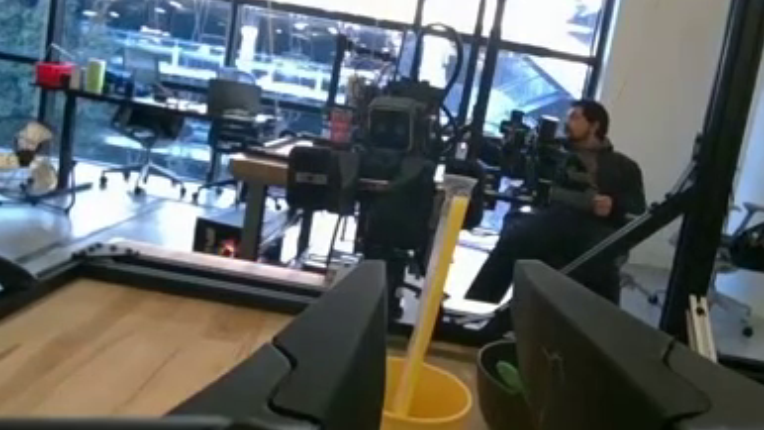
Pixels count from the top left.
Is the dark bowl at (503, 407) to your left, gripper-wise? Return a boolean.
False
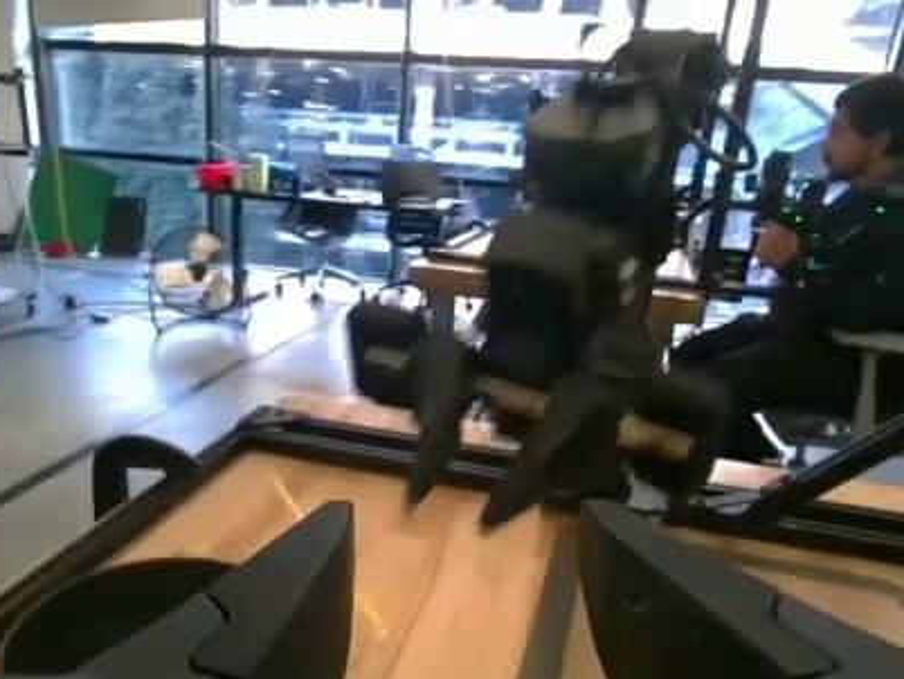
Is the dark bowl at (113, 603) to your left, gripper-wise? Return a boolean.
True
